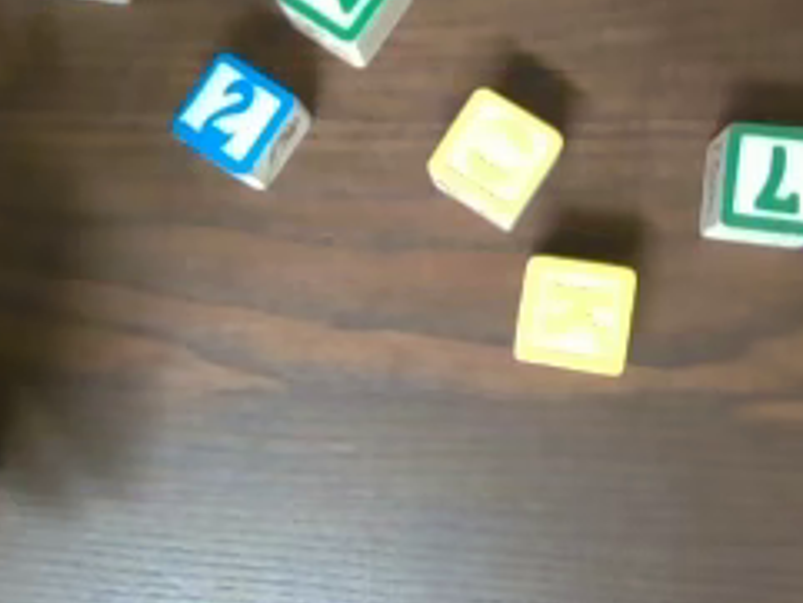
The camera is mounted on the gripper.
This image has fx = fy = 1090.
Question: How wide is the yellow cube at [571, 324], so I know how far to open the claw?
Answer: 0.031 m

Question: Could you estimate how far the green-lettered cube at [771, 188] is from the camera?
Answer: 0.300 m

